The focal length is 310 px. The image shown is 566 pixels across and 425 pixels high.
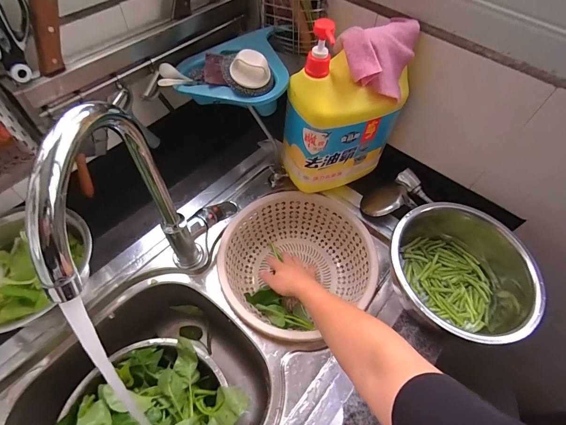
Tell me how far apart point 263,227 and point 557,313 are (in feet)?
2.444

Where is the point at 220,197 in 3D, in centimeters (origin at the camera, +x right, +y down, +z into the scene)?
(-13.2, -3.3, 67.0)

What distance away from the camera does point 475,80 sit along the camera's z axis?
0.529 m

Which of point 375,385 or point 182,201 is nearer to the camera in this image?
point 375,385

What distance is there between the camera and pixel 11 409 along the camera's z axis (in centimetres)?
45.6

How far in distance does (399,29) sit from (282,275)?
0.448 m

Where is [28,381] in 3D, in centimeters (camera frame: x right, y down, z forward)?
(-38.9, 25.8, 48.0)

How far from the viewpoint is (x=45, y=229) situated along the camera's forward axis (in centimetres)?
22.0

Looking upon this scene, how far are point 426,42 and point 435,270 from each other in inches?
15.60

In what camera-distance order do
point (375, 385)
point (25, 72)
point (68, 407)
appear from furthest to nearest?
point (68, 407) → point (25, 72) → point (375, 385)

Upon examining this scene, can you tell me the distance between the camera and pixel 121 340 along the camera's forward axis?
633 mm

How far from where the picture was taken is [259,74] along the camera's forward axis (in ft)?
1.680

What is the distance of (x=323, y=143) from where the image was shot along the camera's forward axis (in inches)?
21.40

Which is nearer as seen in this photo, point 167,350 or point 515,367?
point 167,350

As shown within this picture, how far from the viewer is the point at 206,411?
543 millimetres

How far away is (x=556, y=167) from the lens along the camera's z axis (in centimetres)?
61.9

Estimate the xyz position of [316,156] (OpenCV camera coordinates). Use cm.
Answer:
(6.2, -10.2, 57.3)

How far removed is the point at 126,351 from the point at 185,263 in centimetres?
18.1

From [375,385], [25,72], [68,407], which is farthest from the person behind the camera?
[68,407]

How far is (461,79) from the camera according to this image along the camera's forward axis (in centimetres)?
54.3

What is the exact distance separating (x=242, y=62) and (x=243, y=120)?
242mm

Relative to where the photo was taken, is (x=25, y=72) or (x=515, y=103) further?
(x=515, y=103)

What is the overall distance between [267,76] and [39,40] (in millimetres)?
318
